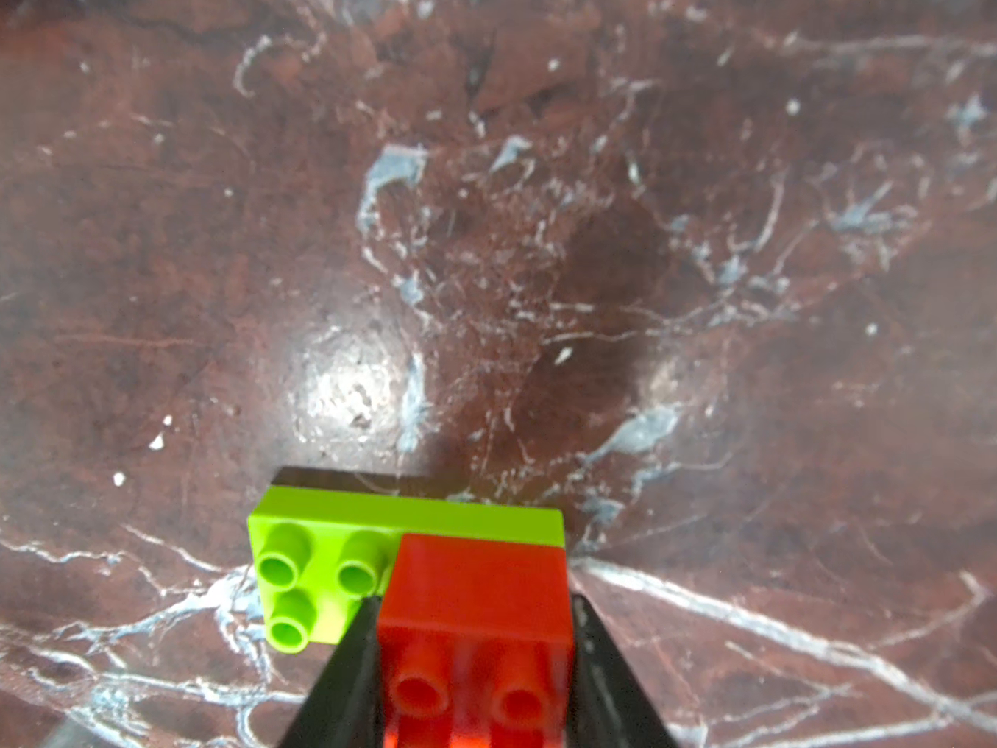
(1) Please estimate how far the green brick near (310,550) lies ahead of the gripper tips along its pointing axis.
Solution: 0.4 inches
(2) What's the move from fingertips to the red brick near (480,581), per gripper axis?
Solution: right by 0.0 inches; up by 0.5 inches; back by 0.1 inches
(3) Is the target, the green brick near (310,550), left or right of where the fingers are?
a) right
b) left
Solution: b
